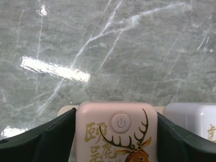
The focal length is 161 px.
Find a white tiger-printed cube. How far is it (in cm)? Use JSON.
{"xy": [211, 122], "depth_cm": 12.3}
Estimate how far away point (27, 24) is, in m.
0.184
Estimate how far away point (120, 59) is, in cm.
20.4
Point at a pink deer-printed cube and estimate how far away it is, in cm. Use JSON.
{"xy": [113, 159], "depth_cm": 11.0}
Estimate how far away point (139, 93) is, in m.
0.206
